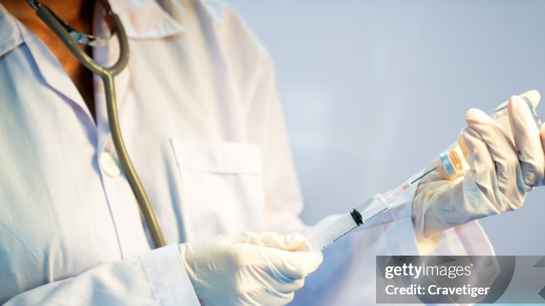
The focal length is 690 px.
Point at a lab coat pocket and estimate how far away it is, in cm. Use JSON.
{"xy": [219, 186], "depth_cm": 62.2}
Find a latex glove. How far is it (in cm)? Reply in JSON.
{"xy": [492, 169], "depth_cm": 51.3}
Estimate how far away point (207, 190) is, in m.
0.608
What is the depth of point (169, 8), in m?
0.667
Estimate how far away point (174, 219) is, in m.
0.584
